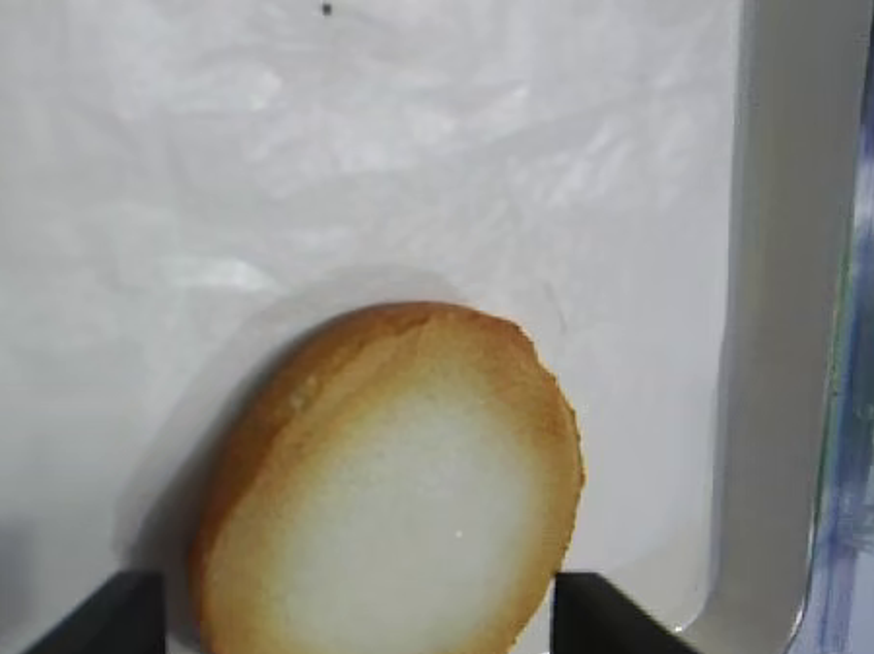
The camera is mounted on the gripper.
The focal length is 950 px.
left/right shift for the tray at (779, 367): right 4 in
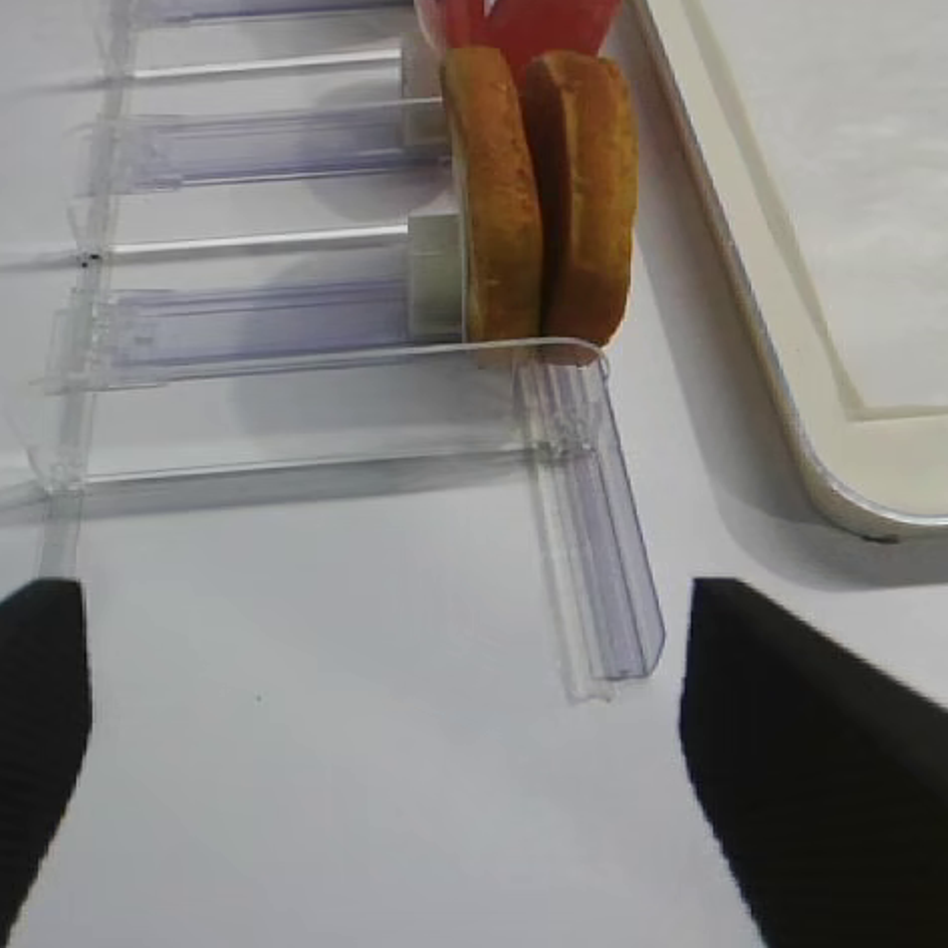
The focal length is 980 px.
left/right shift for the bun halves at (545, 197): right 2 in
